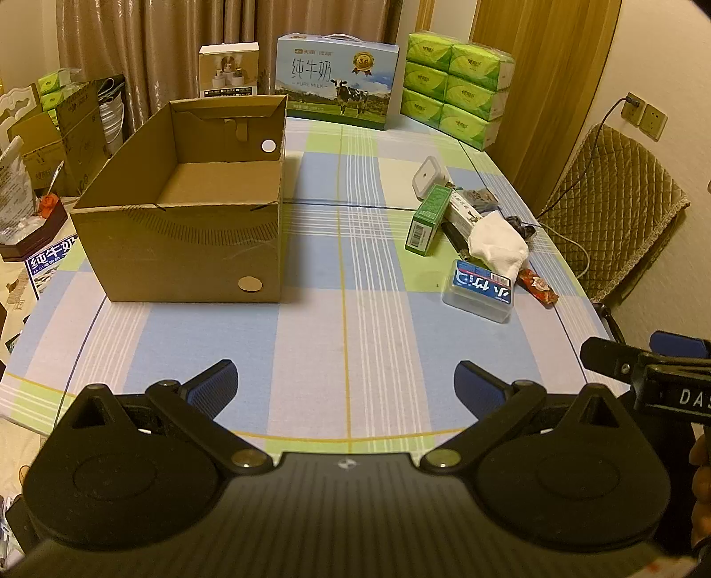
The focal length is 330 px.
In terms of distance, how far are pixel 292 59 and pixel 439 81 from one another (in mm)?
360

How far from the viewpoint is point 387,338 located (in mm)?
342

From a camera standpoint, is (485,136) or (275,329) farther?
(485,136)

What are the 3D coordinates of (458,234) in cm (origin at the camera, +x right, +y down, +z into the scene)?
(16.8, -7.3, 47.5)

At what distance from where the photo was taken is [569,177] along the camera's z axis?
862mm

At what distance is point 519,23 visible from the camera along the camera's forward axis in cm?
59.5

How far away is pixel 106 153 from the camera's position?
1155 mm

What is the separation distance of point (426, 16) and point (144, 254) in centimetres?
118.2

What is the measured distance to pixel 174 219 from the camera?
0.256 metres

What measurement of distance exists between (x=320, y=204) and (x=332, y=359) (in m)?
0.264

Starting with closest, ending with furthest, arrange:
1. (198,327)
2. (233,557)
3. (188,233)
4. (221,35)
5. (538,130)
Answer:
(233,557) < (188,233) < (198,327) < (538,130) < (221,35)

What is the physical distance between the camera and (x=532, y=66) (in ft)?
2.262

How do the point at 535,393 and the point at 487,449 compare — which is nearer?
the point at 487,449

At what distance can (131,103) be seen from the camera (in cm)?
125.8

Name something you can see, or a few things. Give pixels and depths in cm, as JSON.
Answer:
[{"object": "checked tablecloth", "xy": [355, 329], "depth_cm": 34.6}]

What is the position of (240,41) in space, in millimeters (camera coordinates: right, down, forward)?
(-505, -1141, 1204)

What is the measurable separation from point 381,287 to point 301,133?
1.489 feet

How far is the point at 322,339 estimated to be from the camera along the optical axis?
33.3 cm
